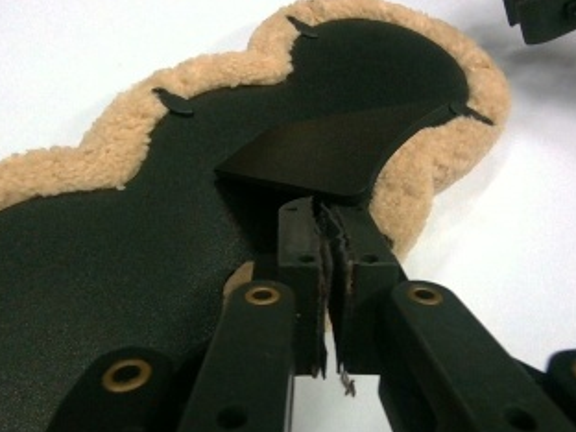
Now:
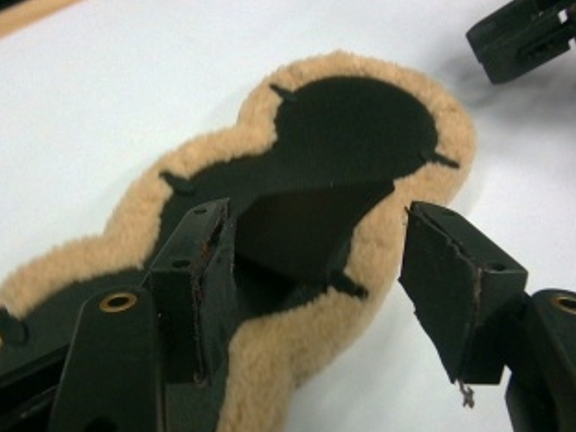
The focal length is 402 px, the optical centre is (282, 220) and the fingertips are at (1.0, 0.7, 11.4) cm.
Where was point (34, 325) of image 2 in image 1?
out of view
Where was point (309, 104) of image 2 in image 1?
[329, 41]
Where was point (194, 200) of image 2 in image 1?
[190, 122]
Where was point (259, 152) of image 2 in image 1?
[271, 81]
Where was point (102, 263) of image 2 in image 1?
[74, 177]
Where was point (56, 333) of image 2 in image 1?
[5, 253]
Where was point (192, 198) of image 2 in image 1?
[189, 120]
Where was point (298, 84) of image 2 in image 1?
[317, 19]
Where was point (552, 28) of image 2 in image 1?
out of view
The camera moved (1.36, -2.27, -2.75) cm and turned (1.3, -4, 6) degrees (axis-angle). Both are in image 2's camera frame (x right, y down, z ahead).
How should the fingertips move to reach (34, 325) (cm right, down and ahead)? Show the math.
Same point in image 1: out of view, so can't triangulate
Estimated depth ~ 15.7 cm
Right of the camera ~ -9.8 cm
Down from the camera ~ 4.2 cm
Offset = (right, down, depth) - fingertips = (-9.8, 4.2, 15.7) - (1.0, 0.7, 11.4) = (-10.8, 3.5, 4.3) cm
Is that point where the fingertips would close? no
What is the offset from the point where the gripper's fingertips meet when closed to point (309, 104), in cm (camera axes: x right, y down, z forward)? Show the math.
Same point in image 1: (329, 41)
Lens distortion: small
Corrected for the turn = (329, 41) rotated by (-1.3, 4, -6) degrees = (338, 45)
Disparity in y = 45 - 104 = -59 px
Pixels from centre = 45 - 220 = -175 px
Depth = (focal length * move down - pixels from centre * move ahead) / disparity = (402 * (-2.27) - (-175) * (-2.75)) / (-59) = (-912.54 - 481.25) / (-59) = -1393.79 / (-59) = 23.6 cm
Right of the camera = (x - centre x) * depth / focal length = (309 - 282) * 23.6 / 402 = 1.6 cm
Down from the camera = (y - centre y) * depth / focal length = (104 - 220) * 23.6 / 402 = -6.8 cm
Offset = (right, down, depth) - fingertips = (1.6, -6.8, 23.6) - (1.0, 0.7, 11.4) = (0.6, -7.5, 12.2) cm
Is that point where the fingertips would close? no
